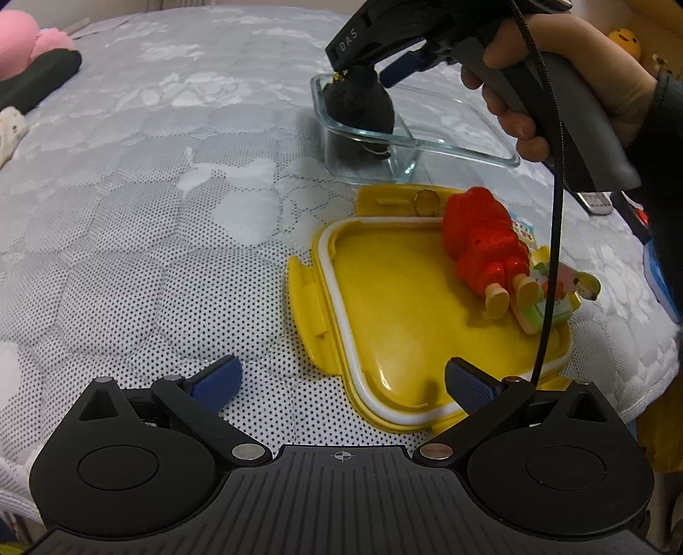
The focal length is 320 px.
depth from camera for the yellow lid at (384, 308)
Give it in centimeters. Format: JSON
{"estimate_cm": 18}
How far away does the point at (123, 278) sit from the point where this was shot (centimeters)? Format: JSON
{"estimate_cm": 16}
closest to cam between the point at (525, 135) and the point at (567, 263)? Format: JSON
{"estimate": "point at (525, 135)"}
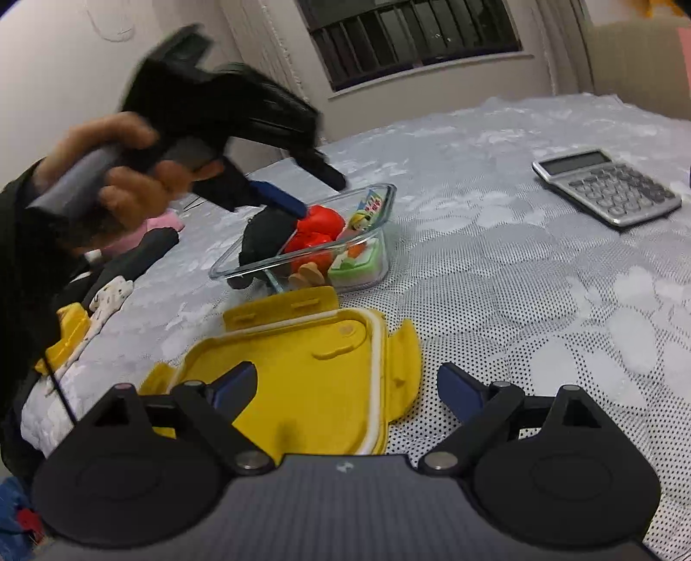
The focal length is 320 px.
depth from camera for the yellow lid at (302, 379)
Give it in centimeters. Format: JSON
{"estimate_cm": 21}
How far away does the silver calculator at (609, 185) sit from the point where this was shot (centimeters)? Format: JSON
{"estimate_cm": 24}
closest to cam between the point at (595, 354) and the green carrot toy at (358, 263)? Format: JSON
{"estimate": "point at (595, 354)"}
